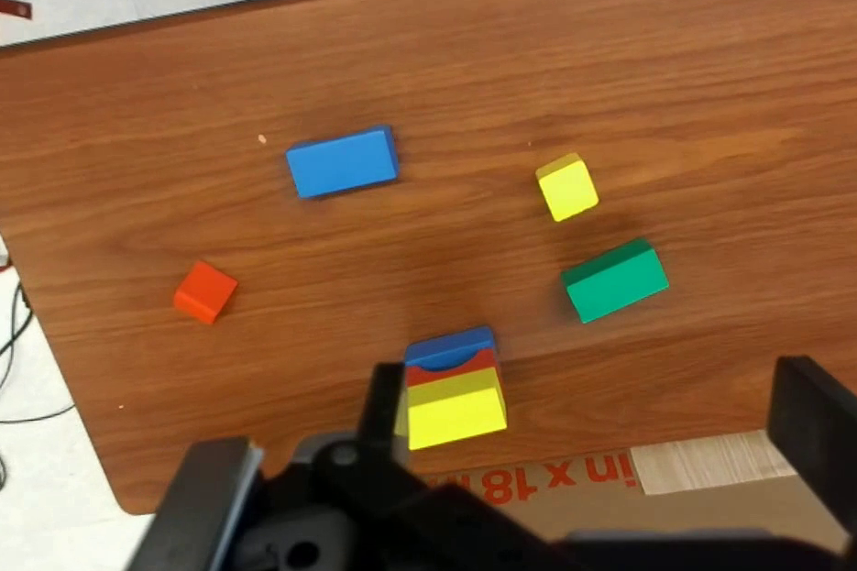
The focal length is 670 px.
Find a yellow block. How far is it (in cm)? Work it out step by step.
Position in the image: (565, 181)
Edge pixels: (556, 160), (578, 212)
Size in the image = sqrt((578 - 556)^2 + (212 - 160)^2) = 56 px
Actual size: about 3.4 cm
Depth = focal length * actual size / size in the image = 670 * 3.4 / 56 = 40.7 cm
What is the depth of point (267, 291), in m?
0.459
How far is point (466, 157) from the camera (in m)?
0.423
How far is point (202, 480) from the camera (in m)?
0.104
